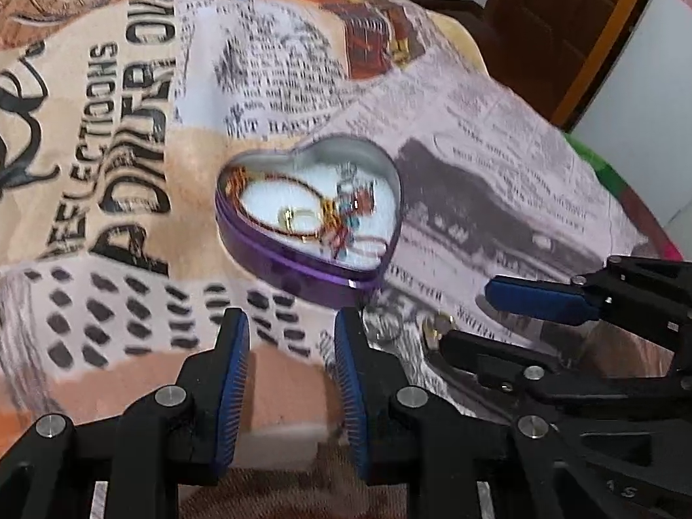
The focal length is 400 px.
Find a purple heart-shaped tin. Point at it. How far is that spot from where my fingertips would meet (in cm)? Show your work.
Where the fingertips would meet: at (292, 324), depth ≈ 13.1 cm
Purple heart-shaped tin: at (293, 266), depth ≈ 18.4 cm
Ahead = object depth - fingertip depth = 18.4 - 13.1 = 5.3 cm
Right of the fingertips ≈ 0.0 cm
Down from the fingertips ≈ -1.3 cm
Total distance = √(ahead² + right² + down²) = √(5.3² + 0.0² + (-1.3)²) = 5.5 cm
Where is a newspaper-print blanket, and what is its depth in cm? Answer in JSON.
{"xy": [136, 125], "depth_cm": 23.5}
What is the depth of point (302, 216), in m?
0.203
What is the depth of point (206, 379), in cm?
8.6
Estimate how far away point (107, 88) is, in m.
0.261
